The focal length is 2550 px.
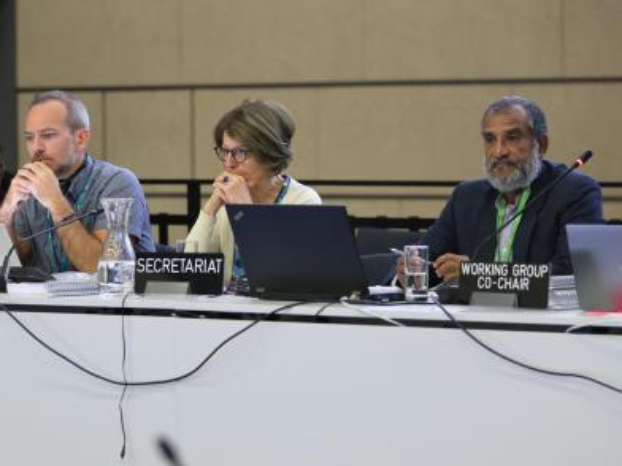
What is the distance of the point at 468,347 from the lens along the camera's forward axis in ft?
17.3

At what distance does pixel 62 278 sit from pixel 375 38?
6767 millimetres

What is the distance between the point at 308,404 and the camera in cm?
550

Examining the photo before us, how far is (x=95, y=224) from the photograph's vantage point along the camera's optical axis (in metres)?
7.06

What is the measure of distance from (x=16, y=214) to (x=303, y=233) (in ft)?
6.45

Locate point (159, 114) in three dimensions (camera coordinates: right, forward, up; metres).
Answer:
(-0.83, 13.91, 0.64)

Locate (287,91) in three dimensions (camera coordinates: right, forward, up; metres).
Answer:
(-0.12, 13.41, 0.75)

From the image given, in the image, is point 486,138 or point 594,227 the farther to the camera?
point 486,138

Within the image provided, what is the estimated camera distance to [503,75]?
12602mm

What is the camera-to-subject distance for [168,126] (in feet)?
45.6

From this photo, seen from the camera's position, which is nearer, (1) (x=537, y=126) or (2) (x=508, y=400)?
(2) (x=508, y=400)

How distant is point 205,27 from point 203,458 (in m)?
8.14

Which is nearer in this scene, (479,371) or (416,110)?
(479,371)

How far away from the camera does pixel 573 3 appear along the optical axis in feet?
40.4

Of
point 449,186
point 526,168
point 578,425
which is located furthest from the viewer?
point 449,186

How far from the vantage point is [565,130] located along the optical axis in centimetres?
1237

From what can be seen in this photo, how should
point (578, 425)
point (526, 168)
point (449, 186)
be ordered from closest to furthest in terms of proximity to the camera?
point (578, 425), point (526, 168), point (449, 186)

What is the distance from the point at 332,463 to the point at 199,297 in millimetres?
590

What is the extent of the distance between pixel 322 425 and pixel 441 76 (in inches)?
295

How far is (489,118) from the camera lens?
21.7ft

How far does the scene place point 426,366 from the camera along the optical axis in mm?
5330

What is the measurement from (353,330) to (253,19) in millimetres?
8140

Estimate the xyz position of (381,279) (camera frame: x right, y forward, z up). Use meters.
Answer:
(0.18, 6.64, -0.12)
